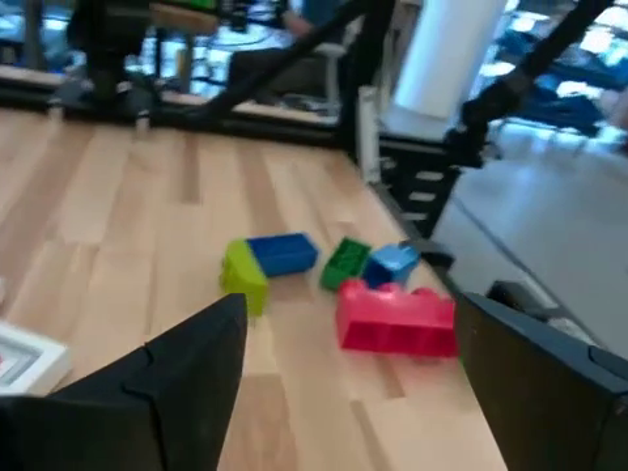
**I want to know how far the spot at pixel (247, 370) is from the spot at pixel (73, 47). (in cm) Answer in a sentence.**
The vector from the spot at pixel (247, 370) to the spot at pixel (73, 47) has a length of 48.9cm.

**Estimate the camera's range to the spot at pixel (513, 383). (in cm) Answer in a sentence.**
From where the picture was taken, the spot at pixel (513, 383) is about 8.0cm away.

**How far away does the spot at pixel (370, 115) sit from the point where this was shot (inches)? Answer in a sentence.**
The camera sees the spot at pixel (370, 115) at a depth of 25.5in.

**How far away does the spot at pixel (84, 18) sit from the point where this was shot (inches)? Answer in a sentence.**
The spot at pixel (84, 18) lies at roughly 20.4in from the camera.

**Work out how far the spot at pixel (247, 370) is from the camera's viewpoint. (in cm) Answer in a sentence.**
In this image, the depth of the spot at pixel (247, 370) is roughly 28.9cm.

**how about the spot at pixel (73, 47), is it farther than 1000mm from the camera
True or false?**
false

